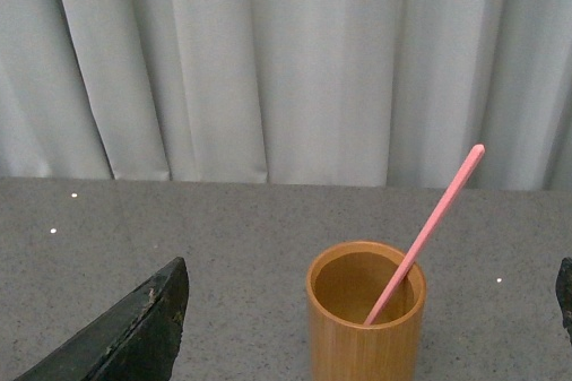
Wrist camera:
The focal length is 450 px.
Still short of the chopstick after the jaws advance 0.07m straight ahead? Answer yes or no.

Yes.

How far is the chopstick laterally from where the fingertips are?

Right by 0.060m.

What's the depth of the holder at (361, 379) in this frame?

About 0.301m.

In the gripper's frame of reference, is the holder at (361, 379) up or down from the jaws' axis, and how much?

Down by 0.203m.

